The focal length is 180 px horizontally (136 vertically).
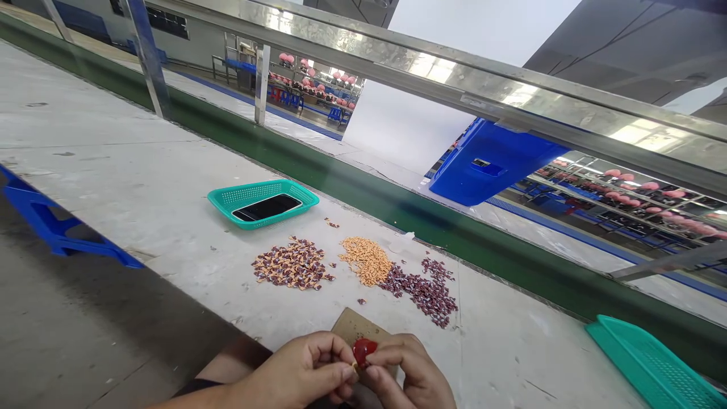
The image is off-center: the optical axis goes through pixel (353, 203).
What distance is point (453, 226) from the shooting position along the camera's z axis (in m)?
0.73

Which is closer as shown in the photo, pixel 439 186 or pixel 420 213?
pixel 420 213

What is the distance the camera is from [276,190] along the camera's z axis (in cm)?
49.6

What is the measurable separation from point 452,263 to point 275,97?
6375 mm

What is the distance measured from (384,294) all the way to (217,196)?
1.467 feet

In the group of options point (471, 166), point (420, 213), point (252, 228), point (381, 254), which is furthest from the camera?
point (471, 166)

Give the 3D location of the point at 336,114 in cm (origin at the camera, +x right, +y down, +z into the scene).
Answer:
(-48.4, -331.6, 504.3)

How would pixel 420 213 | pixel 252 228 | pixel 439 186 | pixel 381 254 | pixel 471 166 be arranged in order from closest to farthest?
1. pixel 252 228
2. pixel 381 254
3. pixel 420 213
4. pixel 471 166
5. pixel 439 186

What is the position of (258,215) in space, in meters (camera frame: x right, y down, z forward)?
(-0.446, 0.068, 0.842)

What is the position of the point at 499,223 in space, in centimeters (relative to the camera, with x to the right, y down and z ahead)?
(74.8, 13.1, 92.5)

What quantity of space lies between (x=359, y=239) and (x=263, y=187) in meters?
0.30

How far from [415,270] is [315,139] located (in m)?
1.09

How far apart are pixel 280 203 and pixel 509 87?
963mm

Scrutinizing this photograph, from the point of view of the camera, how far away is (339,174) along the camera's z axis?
79.6 centimetres

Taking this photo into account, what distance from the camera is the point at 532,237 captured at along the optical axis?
941 millimetres

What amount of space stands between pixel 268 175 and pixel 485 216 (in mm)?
1063

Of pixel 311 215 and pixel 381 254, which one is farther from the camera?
pixel 311 215

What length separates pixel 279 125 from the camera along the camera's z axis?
44.91 inches

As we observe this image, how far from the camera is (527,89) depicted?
303 mm

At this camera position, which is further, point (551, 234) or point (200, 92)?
point (200, 92)

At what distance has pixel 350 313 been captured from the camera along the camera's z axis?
1.016 feet

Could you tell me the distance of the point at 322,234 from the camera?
446 millimetres

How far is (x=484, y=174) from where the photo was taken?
911 mm
